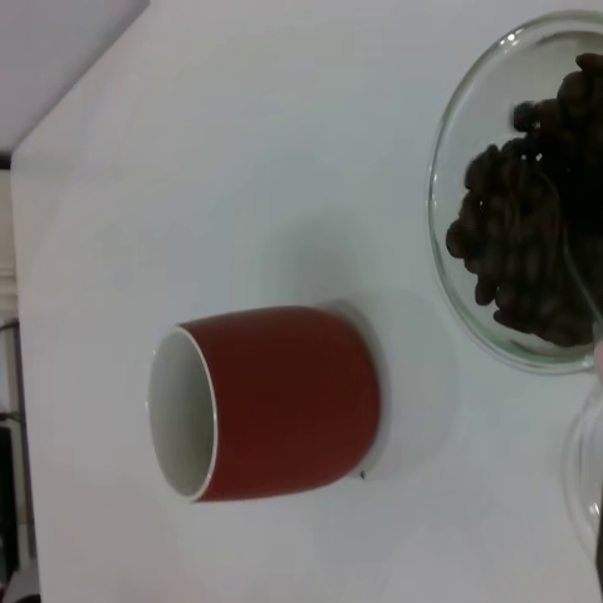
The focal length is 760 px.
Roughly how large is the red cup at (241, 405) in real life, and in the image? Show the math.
Actual span ~ 11.2 cm
Edge pixels: (149, 419), (377, 386)
Span in pixels = sqrt((377 - 149)**2 + (419 - 386)**2) = 230 px
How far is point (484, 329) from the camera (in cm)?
21.7
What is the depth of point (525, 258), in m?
0.21
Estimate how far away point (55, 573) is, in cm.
83.5
